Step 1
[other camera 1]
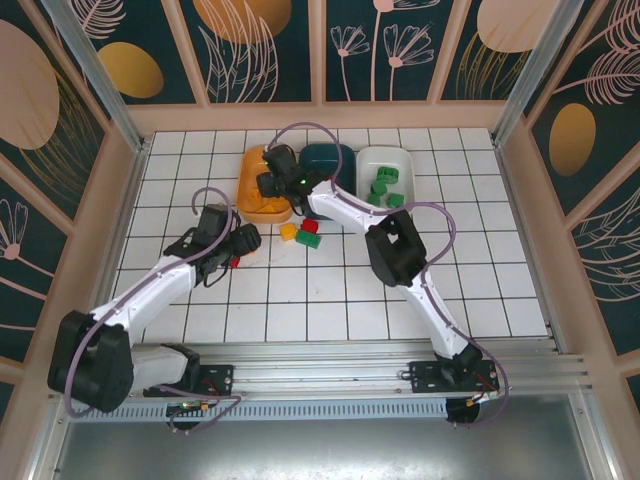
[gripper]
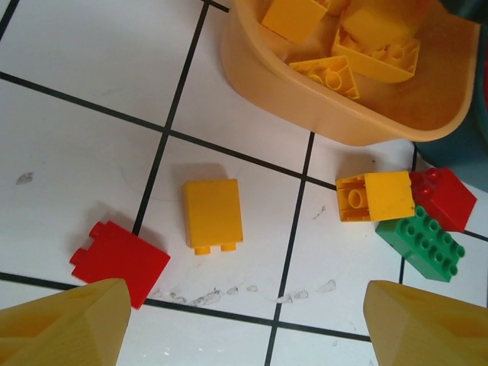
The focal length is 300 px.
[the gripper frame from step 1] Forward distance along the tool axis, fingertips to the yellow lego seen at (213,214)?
Roughly 80 millimeters
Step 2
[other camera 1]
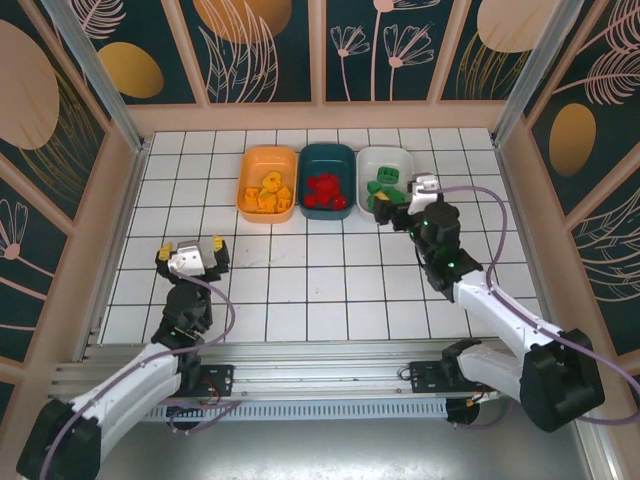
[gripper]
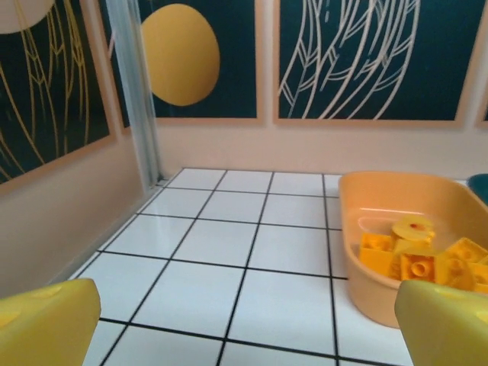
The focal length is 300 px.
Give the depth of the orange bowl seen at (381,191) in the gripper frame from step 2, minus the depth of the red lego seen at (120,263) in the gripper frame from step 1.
295 millimeters
